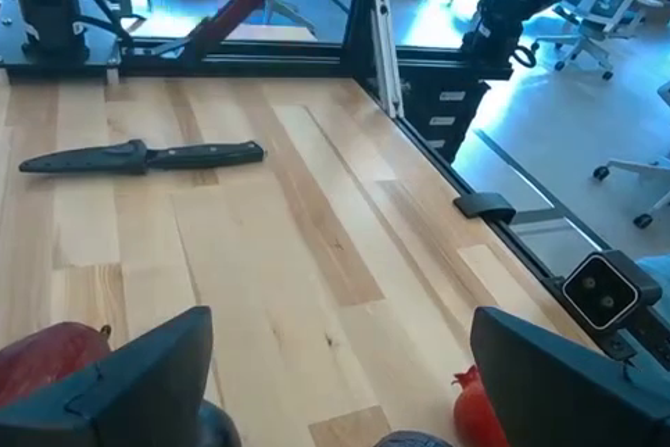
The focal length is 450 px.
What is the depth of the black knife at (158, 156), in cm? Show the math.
Real size ≈ 19.2 cm
Opposite edges: (39, 156), (264, 156)
Size in pixels = 264 - 39 = 225 px
Distance from the camera = focal length × real size / size in pixels = 450 × 19.2 / 225 = 38.4 cm
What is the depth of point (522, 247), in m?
0.408
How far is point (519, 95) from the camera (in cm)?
306.9
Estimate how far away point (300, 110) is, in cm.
53.1
